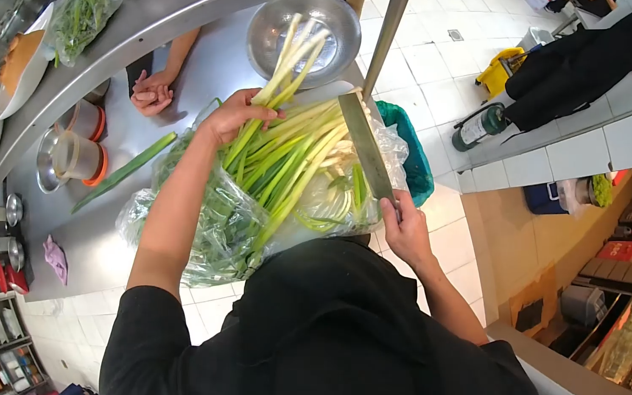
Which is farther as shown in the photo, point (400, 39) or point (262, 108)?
point (400, 39)

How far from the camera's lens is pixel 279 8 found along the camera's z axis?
502 millimetres

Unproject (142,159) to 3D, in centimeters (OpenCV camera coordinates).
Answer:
(-49.7, -10.1, 62.4)

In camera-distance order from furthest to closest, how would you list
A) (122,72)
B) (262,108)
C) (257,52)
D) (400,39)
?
(400,39)
(122,72)
(257,52)
(262,108)

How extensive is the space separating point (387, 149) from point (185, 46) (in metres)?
0.66

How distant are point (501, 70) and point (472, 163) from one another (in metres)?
0.65

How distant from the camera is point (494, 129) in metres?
1.01

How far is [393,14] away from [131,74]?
0.78 meters

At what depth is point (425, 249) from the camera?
1.383 ft

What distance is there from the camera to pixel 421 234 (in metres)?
0.41

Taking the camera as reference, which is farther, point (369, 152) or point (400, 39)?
point (400, 39)

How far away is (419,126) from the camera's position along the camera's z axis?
148.3 centimetres

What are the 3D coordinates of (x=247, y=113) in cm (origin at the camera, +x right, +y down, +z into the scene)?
(-11.9, -14.5, 42.9)

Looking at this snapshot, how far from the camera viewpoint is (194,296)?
4.752 feet

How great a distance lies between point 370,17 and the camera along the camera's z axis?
1532mm

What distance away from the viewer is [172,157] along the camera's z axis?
530 mm

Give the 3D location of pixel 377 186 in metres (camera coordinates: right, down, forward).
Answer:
(0.107, -0.019, 0.443)

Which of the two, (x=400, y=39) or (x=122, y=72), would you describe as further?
(x=400, y=39)

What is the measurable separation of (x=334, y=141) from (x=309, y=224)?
19.1 cm

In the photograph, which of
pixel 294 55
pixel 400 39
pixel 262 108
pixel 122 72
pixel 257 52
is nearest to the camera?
pixel 294 55

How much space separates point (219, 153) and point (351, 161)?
28.8 cm

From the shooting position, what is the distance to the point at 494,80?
1.32 metres

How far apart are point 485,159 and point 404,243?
4.023ft
